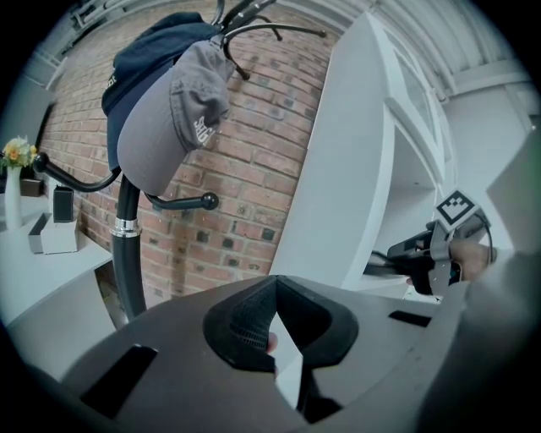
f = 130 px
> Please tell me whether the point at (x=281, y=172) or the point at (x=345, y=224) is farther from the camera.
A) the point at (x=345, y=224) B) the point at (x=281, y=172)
B
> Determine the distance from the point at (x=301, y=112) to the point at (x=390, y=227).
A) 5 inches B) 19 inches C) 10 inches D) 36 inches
B
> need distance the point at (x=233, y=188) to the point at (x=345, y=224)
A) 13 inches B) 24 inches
A
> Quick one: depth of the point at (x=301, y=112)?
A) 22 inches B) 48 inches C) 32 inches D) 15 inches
D
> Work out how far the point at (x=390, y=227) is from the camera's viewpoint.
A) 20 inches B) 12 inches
B
